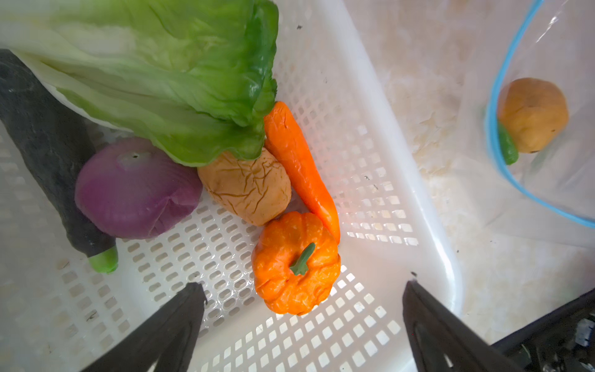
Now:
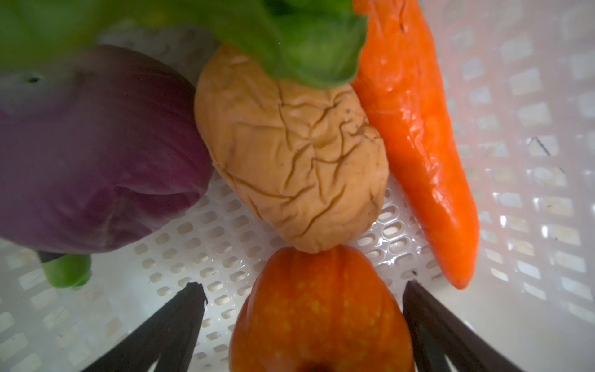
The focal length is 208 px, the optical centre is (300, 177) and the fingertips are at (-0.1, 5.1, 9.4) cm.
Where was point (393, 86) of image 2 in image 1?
[285, 149]
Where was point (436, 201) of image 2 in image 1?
[312, 196]
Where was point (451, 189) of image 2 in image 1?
[317, 189]
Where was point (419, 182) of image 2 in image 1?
[303, 188]
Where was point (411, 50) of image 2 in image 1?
[290, 135]
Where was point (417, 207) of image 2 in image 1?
[304, 200]
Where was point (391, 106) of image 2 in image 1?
[285, 157]
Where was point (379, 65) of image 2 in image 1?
[278, 141]
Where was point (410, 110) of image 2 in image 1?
[293, 158]
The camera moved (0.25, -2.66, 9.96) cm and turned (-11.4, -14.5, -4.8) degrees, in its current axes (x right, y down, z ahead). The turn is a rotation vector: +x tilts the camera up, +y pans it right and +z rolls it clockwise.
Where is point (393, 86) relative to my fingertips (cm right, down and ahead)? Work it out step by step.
Match in image 1: (285, 149)
Lens distortion: small
Corrected for the turn = (285, 149) rotated by (11.4, 14.5, 4.8) degrees = (343, 105)
Shift in x = 343 - 393 = -50 px
Pixels from centre = 343 - 300 = 43 px
Depth = (focal length * move right - pixels from centre * move ahead) / shift = (208 * 0.25 - 43 * 9.96) / (-50) = (52 - 428.28) / (-50) = -376.28 / (-50) = 7.5 cm
Right of the camera ≈ 3.4 cm
Down from the camera ≈ -3.0 cm
Offset = (right, down, depth) - fingertips = (3.4, -3.0, 7.5) - (-0.1, 5.1, 9.4) = (3.5, -8.1, -1.9) cm
Would the fingertips close on that exact spot? no
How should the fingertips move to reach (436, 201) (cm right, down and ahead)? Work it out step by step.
Match in image 1: (312, 196)
Lens distortion: small
Corrected for the turn = (312, 196) rotated by (11.4, 14.5, 4.8) degrees = (367, 158)
Shift in x = 367 - 436 = -69 px
Pixels from centre = 367 - 300 = 67 px
Depth = (focal length * move right - pixels from centre * move ahead) / shift = (208 * 0.25 - 67 * 9.96) / (-69) = (52 - 667.32) / (-69) = -615.32 / (-69) = 8.9 cm
Right of the camera = (x - centre x) * depth / focal length = (436 - 300) * 8.9 / 208 = 5.8 cm
Down from the camera = (y - centre y) * depth / focal length = (201 - 177) * 8.9 / 208 = 1.0 cm
Offset = (right, down, depth) - fingertips = (5.8, 1.0, 8.9) - (-0.1, 5.1, 9.4) = (5.9, -4.1, -0.5) cm
Would the fingertips close on that exact spot? no
